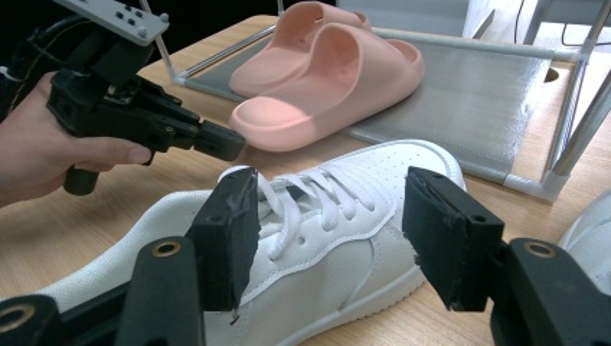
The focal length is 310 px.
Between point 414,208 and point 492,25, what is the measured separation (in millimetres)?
2459

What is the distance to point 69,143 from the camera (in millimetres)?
213

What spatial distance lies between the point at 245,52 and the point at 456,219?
0.52 m

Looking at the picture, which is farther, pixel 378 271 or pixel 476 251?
pixel 378 271

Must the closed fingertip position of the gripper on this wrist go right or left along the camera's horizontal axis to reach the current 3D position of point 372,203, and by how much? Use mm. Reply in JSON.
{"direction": "right", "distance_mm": 27}

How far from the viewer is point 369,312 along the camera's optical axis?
0.19m

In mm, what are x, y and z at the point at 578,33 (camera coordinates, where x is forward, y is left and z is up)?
(1604, -1409, 712)

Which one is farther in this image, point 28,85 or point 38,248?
point 38,248

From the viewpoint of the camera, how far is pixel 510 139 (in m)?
0.29

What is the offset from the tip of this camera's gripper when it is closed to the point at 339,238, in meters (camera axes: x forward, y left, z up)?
(0.034, -0.007, -0.024)

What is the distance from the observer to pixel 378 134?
31.7 centimetres

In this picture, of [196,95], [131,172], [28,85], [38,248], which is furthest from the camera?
[196,95]

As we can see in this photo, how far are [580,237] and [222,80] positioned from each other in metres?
0.43

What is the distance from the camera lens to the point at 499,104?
1.088 feet

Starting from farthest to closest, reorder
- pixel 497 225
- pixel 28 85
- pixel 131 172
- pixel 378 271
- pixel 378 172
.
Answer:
1. pixel 131 172
2. pixel 28 85
3. pixel 378 172
4. pixel 378 271
5. pixel 497 225

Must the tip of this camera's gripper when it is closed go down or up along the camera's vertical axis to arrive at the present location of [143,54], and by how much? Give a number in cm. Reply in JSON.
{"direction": "up", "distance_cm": 8.6}

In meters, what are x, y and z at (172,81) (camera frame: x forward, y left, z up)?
(0.472, 0.200, 0.137)

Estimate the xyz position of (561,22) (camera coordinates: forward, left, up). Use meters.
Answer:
(1.354, -1.116, 0.652)

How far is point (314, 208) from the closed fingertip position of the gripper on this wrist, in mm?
47

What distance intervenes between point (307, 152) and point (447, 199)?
0.784 feet

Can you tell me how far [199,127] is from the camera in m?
0.26

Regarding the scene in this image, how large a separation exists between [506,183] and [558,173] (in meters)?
0.04

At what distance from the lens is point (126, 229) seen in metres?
0.27

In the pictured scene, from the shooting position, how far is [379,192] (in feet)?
0.57

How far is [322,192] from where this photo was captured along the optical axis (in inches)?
6.50

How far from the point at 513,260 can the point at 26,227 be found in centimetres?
37.5

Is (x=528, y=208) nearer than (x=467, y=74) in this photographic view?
Yes
